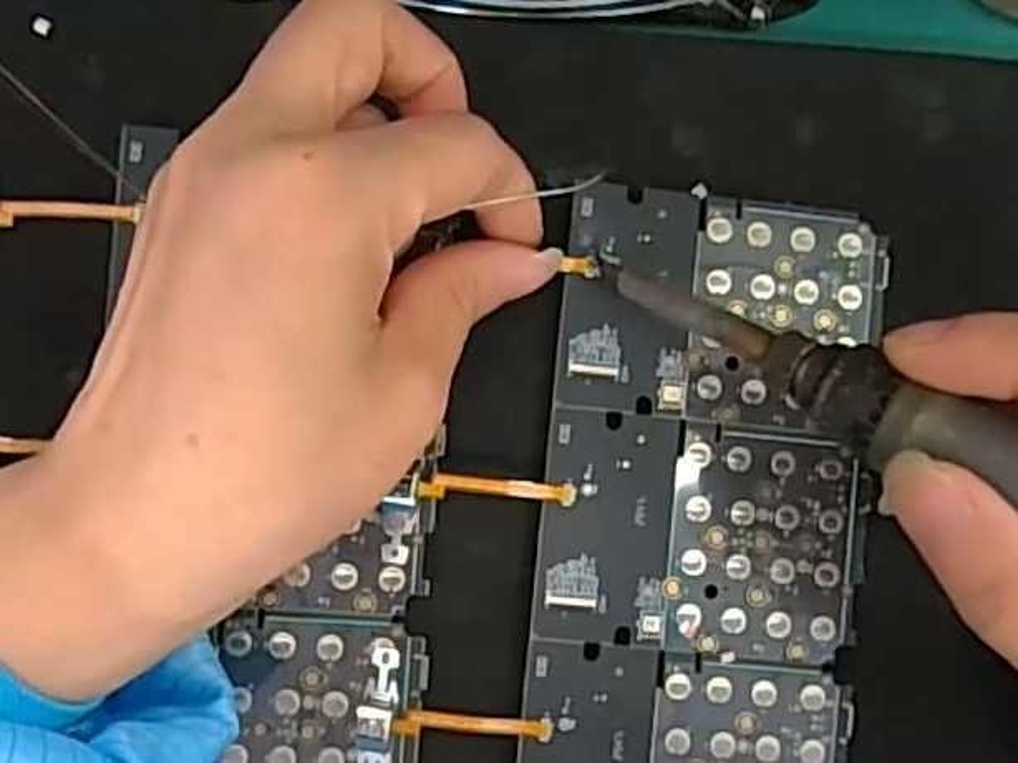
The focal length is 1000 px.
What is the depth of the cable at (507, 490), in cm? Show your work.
Edges: (417, 484), (577, 493)
Actual span ≈ 3.8 cm
Span in the image = √((577 − 417)² + (493 − 484)²) = 160 px
Distance from the camera = focal length × actual span ÷ span in the image = 1000 × 3.8 ÷ 160 = 23.8 cm
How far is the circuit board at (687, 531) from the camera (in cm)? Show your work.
Edges: (539, 527), (853, 561)
Actual span ≈ 7.7 cm
Span in the image = √((853 − 539)² + (561 − 527)²) = 316 px
Distance from the camera = focal length × actual span ÷ span in the image = 1000 × 7.7 ÷ 316 = 24.4 cm
